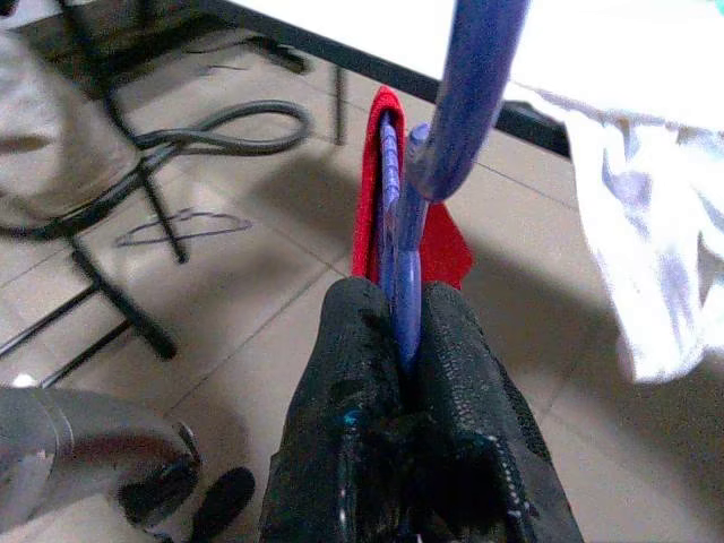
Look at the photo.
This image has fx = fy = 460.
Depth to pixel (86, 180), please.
26.9 inches

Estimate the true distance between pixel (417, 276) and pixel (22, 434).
14.0 inches

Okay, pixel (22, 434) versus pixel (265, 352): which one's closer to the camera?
pixel (22, 434)

